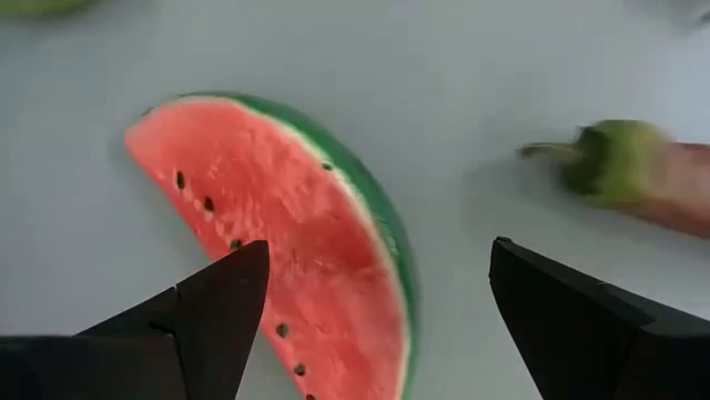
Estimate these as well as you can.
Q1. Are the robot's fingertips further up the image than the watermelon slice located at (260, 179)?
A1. No.

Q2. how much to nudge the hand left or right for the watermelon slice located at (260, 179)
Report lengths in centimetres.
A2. From here, 4 centimeters to the left.

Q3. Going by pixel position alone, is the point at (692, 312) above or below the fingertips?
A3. The point at (692, 312) appears below the fingertips in the picture.

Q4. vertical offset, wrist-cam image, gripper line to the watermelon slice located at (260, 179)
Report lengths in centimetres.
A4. Nudge it 2 centimeters up.

